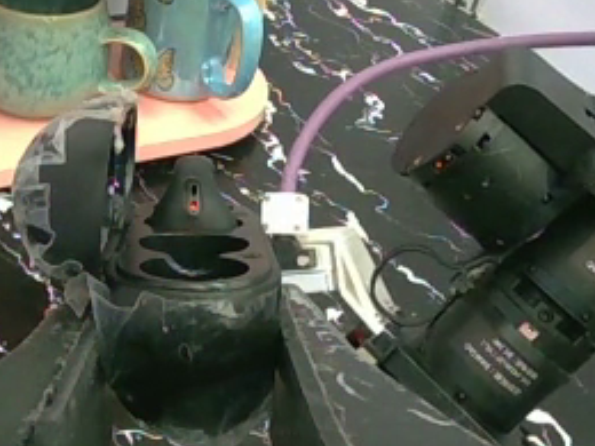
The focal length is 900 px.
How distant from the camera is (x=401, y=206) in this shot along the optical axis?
2.276 ft

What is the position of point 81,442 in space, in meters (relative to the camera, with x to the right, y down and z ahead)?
(-0.022, 0.022, 0.090)

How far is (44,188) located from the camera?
0.111 meters

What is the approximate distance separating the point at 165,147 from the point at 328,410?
1.869 feet

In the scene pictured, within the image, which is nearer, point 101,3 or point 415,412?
point 415,412

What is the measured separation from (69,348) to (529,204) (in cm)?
27.3

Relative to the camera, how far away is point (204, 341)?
0.113 metres

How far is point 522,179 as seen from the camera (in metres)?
0.351

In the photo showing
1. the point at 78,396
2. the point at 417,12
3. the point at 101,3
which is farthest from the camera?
the point at 417,12

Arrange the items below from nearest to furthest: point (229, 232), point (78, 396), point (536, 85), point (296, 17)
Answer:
point (78, 396), point (229, 232), point (536, 85), point (296, 17)

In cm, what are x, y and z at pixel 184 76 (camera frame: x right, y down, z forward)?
(-8.6, -11.0, 66.3)

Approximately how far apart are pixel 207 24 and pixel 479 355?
0.350 metres

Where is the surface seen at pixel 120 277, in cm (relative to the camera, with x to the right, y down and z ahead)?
(-2.4, 0.7, 11.8)

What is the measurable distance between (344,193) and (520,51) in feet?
1.110

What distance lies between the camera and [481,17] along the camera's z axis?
111.2cm

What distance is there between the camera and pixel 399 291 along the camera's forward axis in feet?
2.015

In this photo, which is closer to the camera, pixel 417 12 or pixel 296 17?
pixel 296 17

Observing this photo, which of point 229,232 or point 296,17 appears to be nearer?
point 229,232

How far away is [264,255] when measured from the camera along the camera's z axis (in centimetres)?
13.0

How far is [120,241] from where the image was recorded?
0.417 feet

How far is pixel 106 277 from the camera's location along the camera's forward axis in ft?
0.393

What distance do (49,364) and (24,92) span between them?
0.528 m
